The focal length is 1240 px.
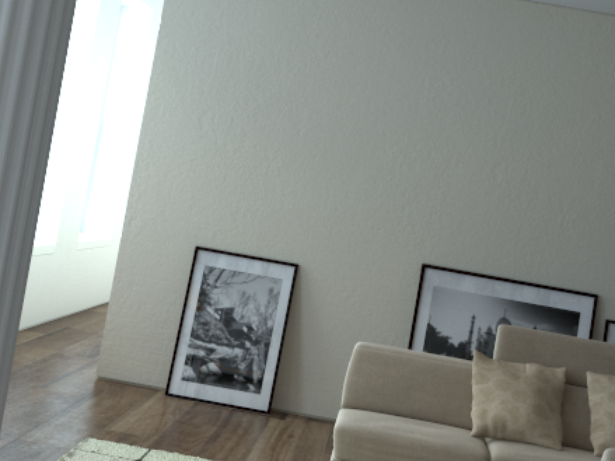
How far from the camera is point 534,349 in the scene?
6759 millimetres

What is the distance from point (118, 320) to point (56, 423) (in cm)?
163

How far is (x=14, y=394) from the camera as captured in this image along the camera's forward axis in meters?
7.47

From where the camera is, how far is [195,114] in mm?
8383

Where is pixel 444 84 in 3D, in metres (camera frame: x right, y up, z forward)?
(0.92, 0.98, 8.25)

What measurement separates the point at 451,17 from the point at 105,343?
3.19 m

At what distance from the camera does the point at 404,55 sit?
827cm

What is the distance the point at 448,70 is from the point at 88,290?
5.12 m

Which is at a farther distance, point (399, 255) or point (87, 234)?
point (87, 234)

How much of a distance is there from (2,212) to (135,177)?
7.19m

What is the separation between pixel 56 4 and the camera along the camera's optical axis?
51.4 inches

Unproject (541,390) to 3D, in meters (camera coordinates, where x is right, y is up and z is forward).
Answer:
(1.23, -0.84, 6.53)

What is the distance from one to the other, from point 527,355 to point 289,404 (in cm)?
213

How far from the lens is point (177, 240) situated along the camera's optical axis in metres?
8.41

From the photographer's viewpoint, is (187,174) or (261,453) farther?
(187,174)

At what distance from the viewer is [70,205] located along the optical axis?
35.4 ft

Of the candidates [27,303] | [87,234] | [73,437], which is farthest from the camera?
[87,234]

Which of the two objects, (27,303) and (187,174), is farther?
(27,303)

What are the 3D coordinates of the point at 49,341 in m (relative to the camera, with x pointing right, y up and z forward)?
(-1.97, -0.84, 9.70)

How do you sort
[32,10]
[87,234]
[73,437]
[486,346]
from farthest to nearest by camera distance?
[87,234] → [486,346] → [73,437] → [32,10]

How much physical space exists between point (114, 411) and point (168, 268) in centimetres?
126

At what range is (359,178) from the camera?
8.31 meters

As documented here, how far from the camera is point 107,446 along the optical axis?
6466 millimetres
